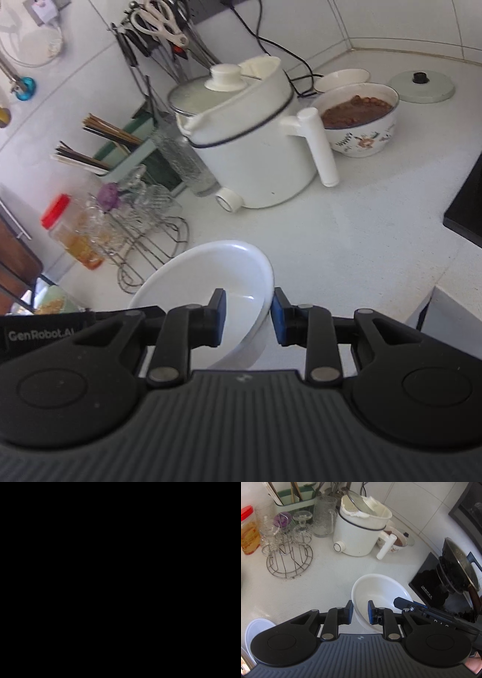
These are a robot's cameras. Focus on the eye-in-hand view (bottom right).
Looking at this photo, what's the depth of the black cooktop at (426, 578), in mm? Maybe 471 mm.
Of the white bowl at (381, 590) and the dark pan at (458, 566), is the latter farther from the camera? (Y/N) Y
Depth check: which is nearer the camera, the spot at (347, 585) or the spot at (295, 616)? That would be the spot at (295, 616).
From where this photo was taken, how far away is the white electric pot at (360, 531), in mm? 308 mm or so.
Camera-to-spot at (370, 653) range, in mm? Roughly 47 mm from the viewpoint.
